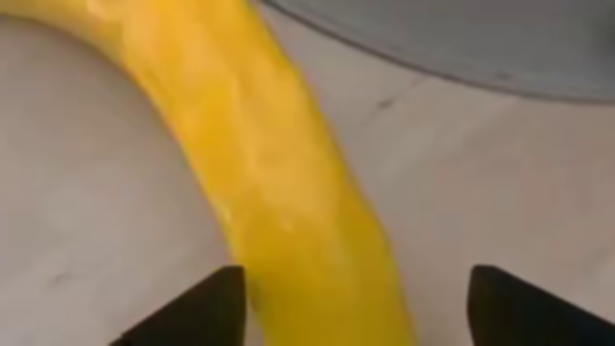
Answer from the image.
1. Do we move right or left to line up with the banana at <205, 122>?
left
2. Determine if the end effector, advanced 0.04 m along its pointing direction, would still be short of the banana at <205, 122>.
no
